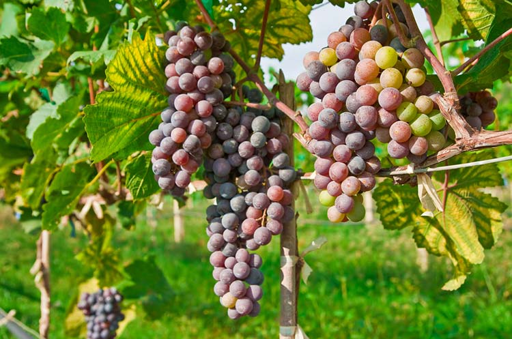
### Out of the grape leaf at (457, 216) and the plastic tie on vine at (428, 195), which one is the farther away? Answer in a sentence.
Of the grape leaf at (457, 216) and the plastic tie on vine at (428, 195), the one farther from the camera is the grape leaf.

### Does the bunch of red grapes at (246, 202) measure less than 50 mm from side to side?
No.

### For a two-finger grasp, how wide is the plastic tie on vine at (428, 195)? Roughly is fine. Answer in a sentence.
The plastic tie on vine at (428, 195) measures 13 mm across.

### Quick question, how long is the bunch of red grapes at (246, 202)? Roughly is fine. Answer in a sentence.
From one end to the other, the bunch of red grapes at (246, 202) is roughly 181 mm.

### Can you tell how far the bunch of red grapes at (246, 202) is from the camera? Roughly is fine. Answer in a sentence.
From where the picture was taken, the bunch of red grapes at (246, 202) is about 602 mm away.

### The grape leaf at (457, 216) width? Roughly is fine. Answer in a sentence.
For the grape leaf at (457, 216), the width is 110 mm.

